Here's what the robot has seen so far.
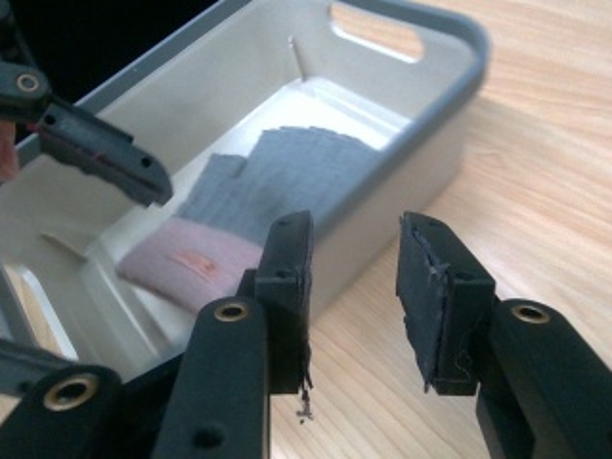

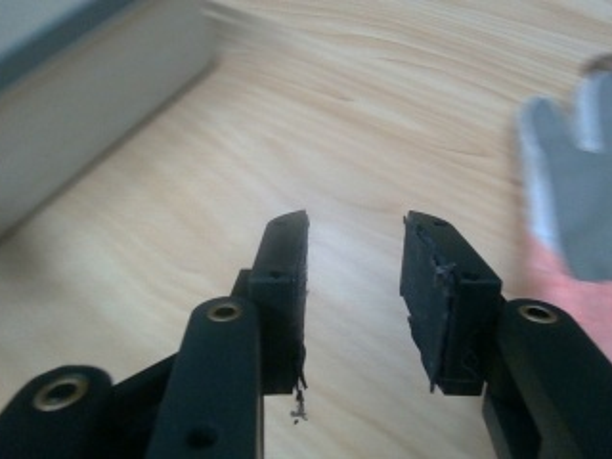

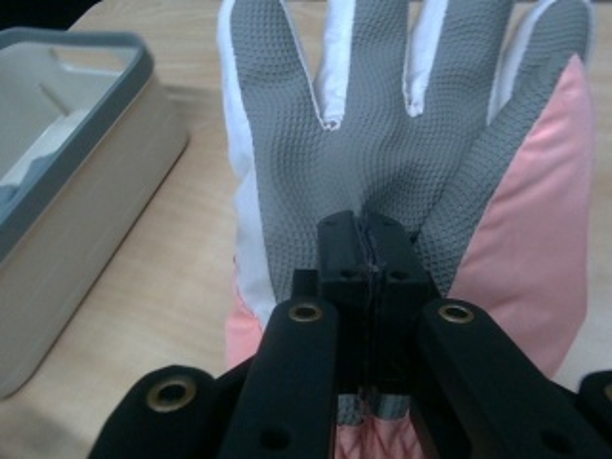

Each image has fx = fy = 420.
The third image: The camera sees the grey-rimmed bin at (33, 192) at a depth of 23.9 centimetres.
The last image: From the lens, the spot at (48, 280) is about 26.4 centimetres away.
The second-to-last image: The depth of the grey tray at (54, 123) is 24.3 centimetres.
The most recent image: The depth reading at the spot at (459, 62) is 12.4 centimetres.
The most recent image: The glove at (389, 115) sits 12.6 centimetres from the camera.
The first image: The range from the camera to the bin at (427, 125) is 18.8 centimetres.
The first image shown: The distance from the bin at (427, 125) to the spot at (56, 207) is 24.9 centimetres.
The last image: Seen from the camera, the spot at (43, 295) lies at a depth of 26.3 centimetres.
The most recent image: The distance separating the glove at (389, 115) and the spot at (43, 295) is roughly 24.7 centimetres.
